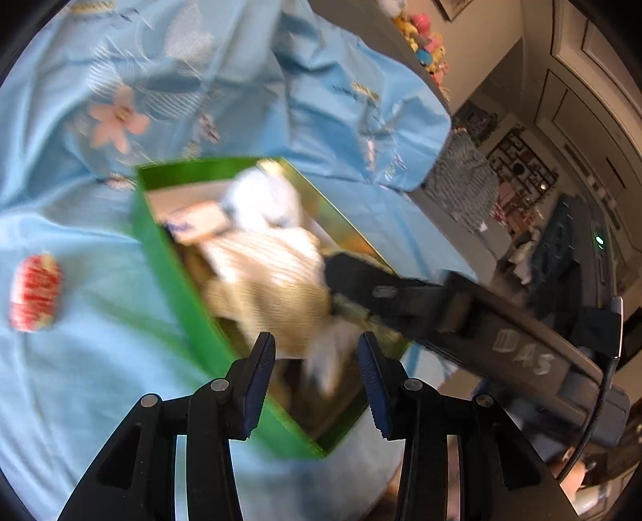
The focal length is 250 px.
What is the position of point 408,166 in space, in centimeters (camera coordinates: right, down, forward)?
(26.1, -31.2, 63.5)

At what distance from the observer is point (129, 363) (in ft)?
0.455

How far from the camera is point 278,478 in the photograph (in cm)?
14.1

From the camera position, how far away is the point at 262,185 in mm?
206

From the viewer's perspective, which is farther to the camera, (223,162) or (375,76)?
(375,76)

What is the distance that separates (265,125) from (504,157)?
4.549 m

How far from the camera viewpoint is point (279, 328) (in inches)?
6.23

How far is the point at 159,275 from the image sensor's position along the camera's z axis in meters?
0.174

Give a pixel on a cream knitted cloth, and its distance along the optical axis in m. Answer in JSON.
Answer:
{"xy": [277, 292], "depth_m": 0.167}

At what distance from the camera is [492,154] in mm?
3101

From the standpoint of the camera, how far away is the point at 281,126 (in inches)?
14.81

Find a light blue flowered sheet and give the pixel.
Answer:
(80, 380)

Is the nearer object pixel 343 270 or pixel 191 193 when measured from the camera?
pixel 343 270

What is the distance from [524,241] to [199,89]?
3.550 m

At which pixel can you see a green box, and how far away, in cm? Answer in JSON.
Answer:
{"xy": [168, 273], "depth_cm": 15.2}

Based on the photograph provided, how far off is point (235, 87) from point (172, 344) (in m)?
0.319

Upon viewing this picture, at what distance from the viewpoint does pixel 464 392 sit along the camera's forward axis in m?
0.326

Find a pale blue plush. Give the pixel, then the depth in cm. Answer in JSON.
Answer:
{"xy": [261, 196], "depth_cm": 20.1}

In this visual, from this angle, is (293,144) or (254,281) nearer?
(254,281)

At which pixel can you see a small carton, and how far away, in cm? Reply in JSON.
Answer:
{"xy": [197, 221], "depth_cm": 17.1}

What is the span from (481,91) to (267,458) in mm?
4858

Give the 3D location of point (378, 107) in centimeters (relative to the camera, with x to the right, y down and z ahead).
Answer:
(13.4, -37.6, 45.3)
